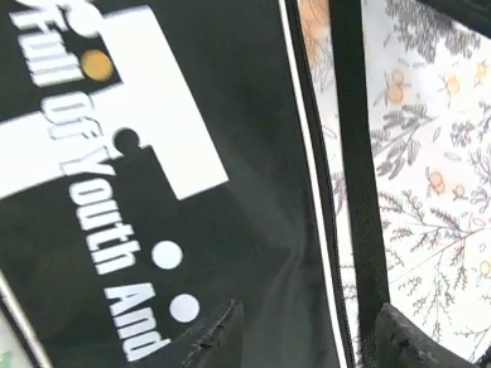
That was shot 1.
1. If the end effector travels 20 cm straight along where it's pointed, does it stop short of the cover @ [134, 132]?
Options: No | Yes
No
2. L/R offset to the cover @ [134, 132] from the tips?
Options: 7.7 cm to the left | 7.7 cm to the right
7.7 cm to the left
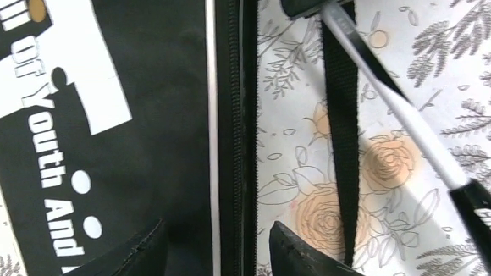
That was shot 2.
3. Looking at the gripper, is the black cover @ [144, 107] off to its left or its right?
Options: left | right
left
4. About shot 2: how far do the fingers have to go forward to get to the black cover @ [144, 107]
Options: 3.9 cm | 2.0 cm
3.9 cm
